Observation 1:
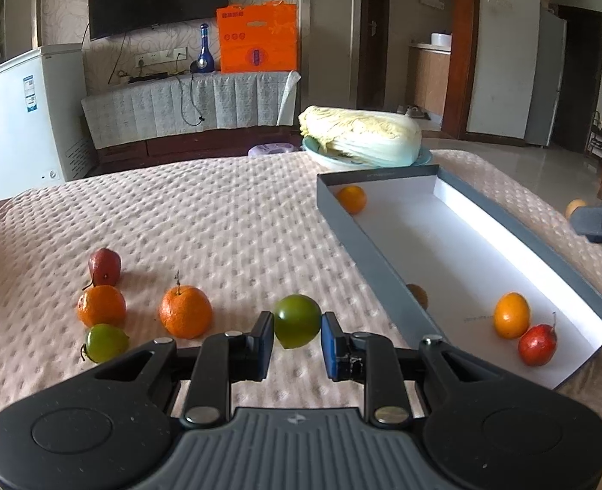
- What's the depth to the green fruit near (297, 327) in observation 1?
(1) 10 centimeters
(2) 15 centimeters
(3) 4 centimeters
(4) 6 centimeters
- 2
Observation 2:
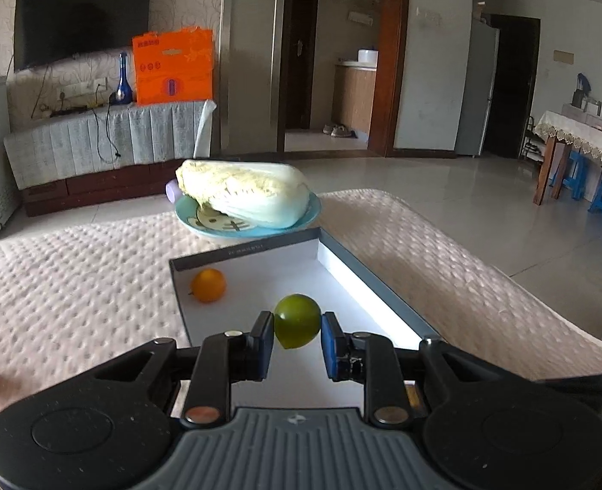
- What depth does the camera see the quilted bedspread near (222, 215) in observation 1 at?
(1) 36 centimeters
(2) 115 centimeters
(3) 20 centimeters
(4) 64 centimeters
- 1
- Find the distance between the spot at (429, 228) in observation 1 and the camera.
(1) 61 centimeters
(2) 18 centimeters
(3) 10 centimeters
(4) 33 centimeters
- 4
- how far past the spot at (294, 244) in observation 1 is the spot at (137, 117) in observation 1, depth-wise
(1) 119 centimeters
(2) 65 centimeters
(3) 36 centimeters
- 1
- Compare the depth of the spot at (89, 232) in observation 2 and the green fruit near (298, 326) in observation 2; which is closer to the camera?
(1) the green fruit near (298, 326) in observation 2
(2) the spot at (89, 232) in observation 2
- 1
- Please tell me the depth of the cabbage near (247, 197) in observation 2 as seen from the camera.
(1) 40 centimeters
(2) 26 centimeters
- 1
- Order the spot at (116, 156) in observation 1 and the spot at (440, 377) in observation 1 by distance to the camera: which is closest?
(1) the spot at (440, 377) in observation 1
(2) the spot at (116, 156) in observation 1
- 1
